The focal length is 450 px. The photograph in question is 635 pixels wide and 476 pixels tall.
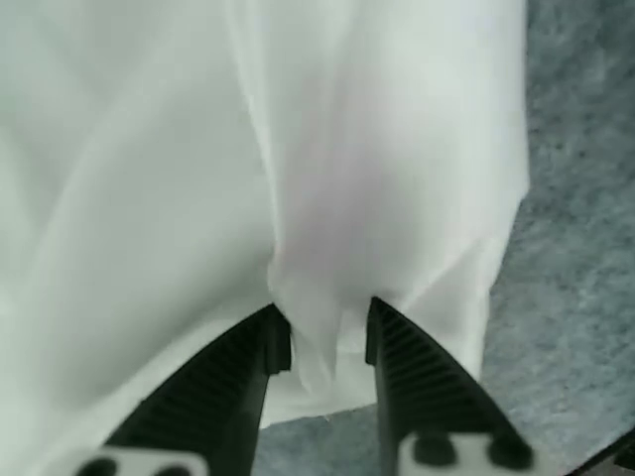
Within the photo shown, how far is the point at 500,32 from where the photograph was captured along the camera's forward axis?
0.106m

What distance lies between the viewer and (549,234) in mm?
123

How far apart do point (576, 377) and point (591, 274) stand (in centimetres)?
5.1

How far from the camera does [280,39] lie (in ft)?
0.355

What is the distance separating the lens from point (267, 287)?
0.495 feet

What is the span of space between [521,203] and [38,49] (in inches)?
4.69

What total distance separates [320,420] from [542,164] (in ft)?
0.375

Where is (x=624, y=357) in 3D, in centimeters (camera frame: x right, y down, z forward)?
(10.9, 4.2, 15.9)

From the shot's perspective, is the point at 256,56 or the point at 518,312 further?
the point at 518,312

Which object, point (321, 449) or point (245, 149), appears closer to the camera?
point (245, 149)

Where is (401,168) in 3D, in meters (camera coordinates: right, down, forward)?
(0.025, -0.020, 0.129)

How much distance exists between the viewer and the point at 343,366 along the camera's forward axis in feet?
0.566

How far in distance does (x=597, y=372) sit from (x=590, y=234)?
6.8 centimetres

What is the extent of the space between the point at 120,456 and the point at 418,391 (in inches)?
2.73

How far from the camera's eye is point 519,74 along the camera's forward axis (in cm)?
10.5

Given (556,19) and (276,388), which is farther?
(276,388)

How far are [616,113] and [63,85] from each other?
12.5cm

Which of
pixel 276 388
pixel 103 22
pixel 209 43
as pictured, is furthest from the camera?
pixel 276 388

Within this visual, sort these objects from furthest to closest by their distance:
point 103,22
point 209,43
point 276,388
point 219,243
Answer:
point 276,388 > point 219,243 > point 209,43 > point 103,22

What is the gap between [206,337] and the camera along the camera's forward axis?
161mm

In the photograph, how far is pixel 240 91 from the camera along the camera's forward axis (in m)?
0.114

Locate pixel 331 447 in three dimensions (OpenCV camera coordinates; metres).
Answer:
(0.006, 0.082, 0.176)

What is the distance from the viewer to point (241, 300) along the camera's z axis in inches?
6.05
